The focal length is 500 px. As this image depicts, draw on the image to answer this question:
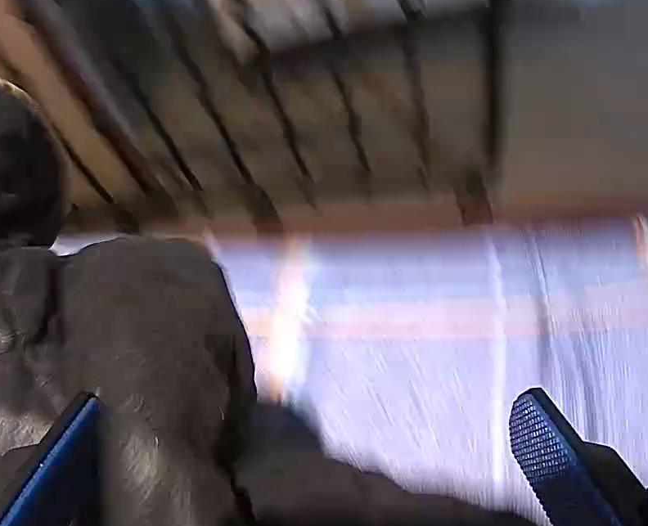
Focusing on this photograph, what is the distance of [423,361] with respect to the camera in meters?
0.333

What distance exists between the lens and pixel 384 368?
337 millimetres

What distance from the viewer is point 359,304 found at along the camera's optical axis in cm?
36.5

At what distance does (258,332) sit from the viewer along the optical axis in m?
0.373

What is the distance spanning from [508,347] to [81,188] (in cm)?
94.9

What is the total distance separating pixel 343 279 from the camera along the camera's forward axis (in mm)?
377

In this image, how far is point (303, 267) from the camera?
1.279 ft

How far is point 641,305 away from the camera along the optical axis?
313 mm

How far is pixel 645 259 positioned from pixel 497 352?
0.460 ft

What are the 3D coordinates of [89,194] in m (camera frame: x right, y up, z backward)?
(-0.506, 0.147, -1.007)

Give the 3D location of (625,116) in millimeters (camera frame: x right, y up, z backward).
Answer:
(676, 322, -954)

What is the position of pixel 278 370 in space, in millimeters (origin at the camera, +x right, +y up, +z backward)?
(-32, -76, -353)

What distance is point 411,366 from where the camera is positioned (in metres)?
0.333

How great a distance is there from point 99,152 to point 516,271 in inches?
33.40

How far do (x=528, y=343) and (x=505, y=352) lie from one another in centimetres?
1.8

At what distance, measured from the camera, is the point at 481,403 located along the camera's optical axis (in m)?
0.310

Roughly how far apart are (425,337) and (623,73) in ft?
3.503

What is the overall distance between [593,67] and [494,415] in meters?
1.073
